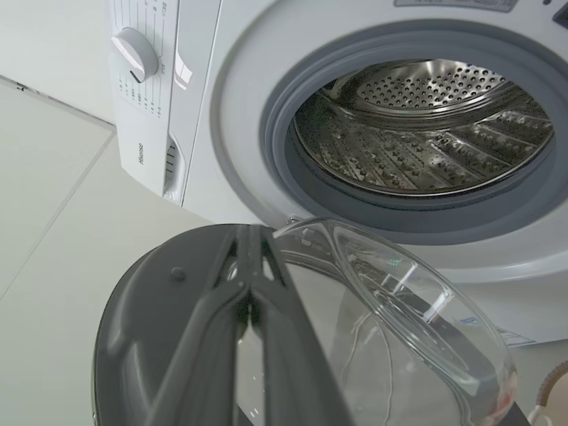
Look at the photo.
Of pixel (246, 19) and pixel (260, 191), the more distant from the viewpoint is pixel (260, 191).
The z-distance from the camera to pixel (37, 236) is 39.6 inches.
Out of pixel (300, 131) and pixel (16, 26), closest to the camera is pixel (300, 131).
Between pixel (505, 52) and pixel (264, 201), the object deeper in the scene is pixel (264, 201).
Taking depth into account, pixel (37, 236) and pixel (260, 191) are 33.8 inches apart.
